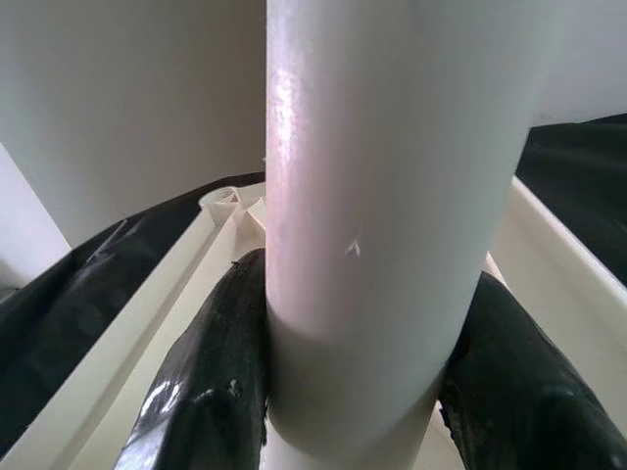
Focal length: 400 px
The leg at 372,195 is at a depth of 54 mm.
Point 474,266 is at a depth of 62 mm.
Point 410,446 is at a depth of 76 mm.
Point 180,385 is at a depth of 58 mm.
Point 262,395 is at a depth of 66 mm.
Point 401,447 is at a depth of 74 mm.
